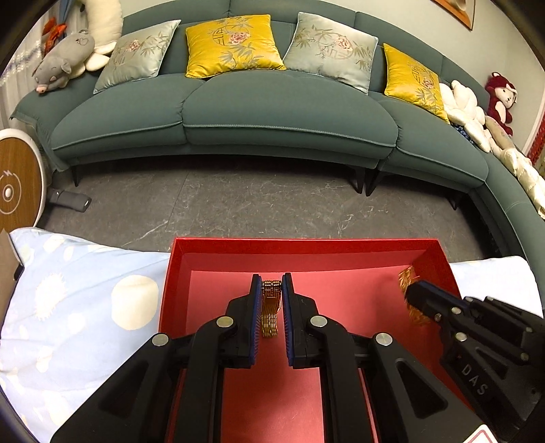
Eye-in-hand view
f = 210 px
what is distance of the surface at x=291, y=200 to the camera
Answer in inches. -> 31.3 in
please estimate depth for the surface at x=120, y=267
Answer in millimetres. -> 162 mm
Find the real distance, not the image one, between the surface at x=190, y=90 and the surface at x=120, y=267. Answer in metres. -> 0.644 m
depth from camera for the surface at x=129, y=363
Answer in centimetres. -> 4.9 cm
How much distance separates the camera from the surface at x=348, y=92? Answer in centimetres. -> 62.9 cm
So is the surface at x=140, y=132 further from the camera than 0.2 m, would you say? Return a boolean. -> true
